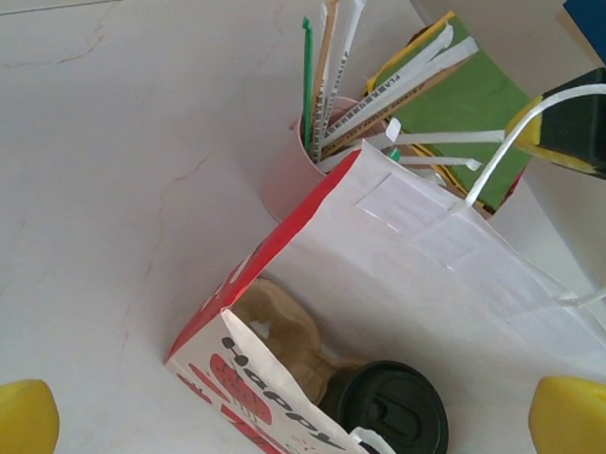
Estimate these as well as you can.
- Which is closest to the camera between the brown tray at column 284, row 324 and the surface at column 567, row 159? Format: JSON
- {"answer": "surface at column 567, row 159"}
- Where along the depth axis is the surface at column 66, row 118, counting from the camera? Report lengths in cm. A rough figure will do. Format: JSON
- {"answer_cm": 45}
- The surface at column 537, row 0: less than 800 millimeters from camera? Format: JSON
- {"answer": true}
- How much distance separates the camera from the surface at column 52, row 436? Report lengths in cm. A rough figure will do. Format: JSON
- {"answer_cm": 9}
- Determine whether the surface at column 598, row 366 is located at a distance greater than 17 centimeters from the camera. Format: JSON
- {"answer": true}
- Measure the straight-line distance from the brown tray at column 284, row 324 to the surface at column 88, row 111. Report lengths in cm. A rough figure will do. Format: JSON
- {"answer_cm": 29}
